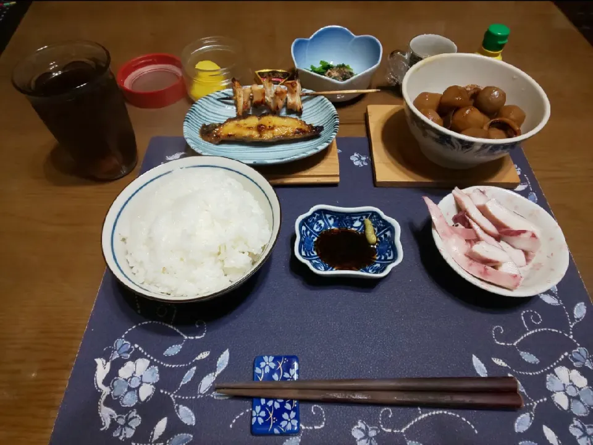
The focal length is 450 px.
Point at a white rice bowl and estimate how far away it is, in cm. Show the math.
Location: (191, 229)
Opposite edges: (104, 256), (278, 201)
Size in pixels = √((278 − 104)² + (256 − 201)²) = 182 px
Real size ≈ 14.0 cm
Distance from the camera = focal length × real size / size in pixels = 450 × 14.0 / 182 = 34.6 cm
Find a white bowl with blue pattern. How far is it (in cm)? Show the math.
Location: (152, 186)
Opposite edges: (102, 248), (273, 188)
Size in pixels = √((273 − 102)² + (248 − 188)²) = 181 px
Real size ≈ 14.2 cm
Distance from the camera = focal length × real size / size in pixels = 450 × 14.2 / 181 = 35.3 cm
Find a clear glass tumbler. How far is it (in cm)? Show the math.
Location: (80, 106)
Opposite edges: (43, 47), (125, 174)
Size in pixels = √((125 − 43)² + (174 − 47)²) = 151 px
Real size ≈ 13.0 cm
Distance from the camera = focal length × real size / size in pixels = 450 × 13.0 / 151 = 38.7 cm
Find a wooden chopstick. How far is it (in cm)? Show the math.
Location: (391, 398)
Opposite edges: (216, 390), (522, 403)
Size in pixels = √((522 − 216)² + (403 − 390)²) = 306 px
Real size ≈ 20.7 cm
Distance from the camera = focal length × real size / size in pixels = 450 × 20.7 / 306 = 30.4 cm
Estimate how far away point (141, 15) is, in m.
0.645
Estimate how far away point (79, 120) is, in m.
0.373
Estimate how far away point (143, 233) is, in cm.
34.6
